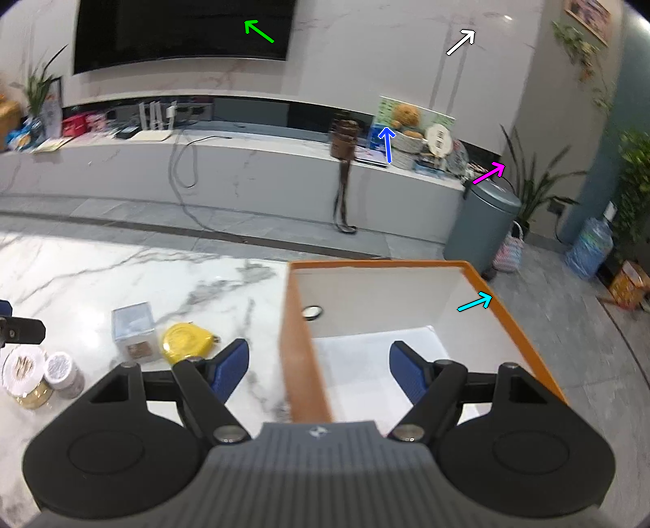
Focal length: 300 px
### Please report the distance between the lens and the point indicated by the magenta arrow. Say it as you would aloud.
fifty-five inches

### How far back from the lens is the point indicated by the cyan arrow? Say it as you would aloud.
eleven inches

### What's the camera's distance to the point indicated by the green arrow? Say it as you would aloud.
thirty-six inches

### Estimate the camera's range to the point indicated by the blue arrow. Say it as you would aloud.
fifty-one inches

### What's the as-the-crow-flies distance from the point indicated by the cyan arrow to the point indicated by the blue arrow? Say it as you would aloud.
forty-nine inches

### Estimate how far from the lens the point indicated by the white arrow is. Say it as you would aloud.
thirty-eight inches

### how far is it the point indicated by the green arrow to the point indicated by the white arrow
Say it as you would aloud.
forty-one inches

